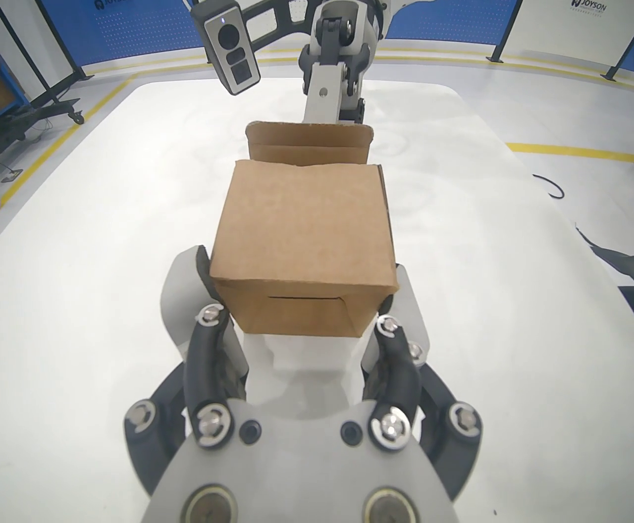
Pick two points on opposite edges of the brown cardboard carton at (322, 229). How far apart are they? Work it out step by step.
Actual size ≈ 8.1 cm
Edge pixels: (218, 226), (390, 232)
Size in pixels = sqrt((390 - 218)^2 + (232 - 226)^2) = 172 px
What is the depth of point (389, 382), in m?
0.07
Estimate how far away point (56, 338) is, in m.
0.16
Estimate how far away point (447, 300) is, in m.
0.18
